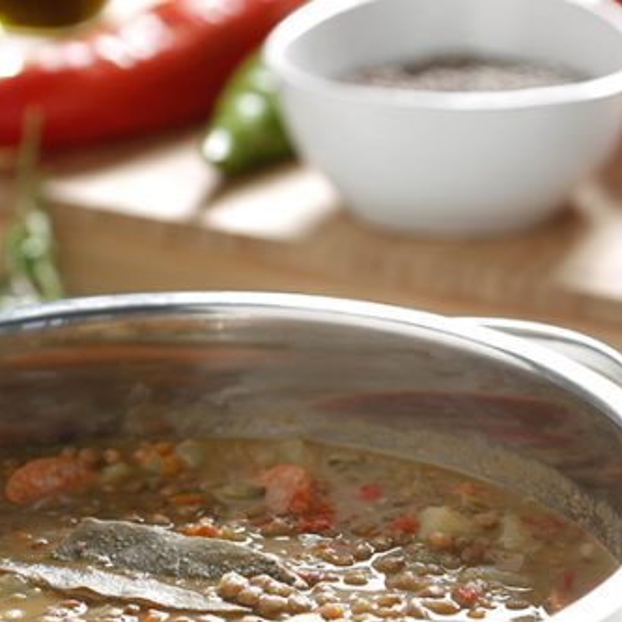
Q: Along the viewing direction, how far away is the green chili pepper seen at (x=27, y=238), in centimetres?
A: 109.5
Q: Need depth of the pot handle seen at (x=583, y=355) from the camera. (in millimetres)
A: 790
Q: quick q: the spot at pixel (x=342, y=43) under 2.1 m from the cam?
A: yes
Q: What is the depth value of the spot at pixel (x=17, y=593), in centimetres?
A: 73.2
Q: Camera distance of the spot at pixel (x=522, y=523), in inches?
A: 29.8
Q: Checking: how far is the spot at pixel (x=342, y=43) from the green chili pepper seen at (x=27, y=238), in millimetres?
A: 160
